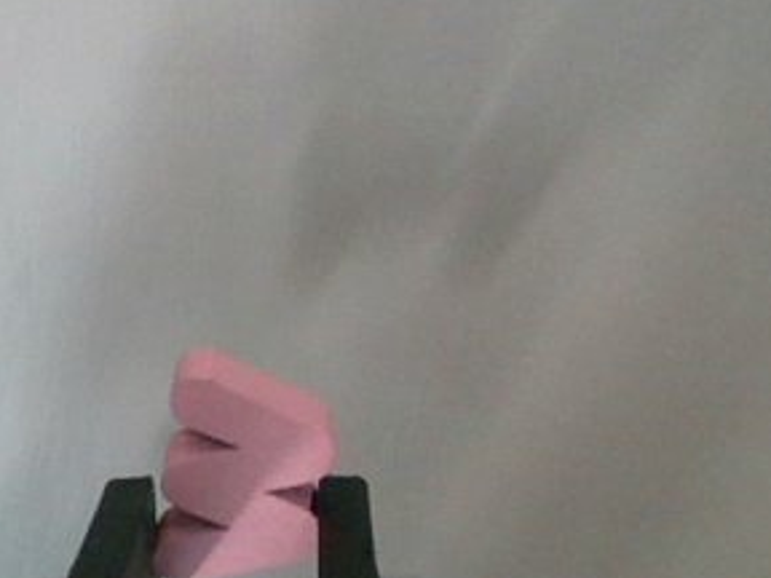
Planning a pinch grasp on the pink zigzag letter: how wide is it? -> 2.2 cm
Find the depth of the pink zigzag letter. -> 14.3 cm
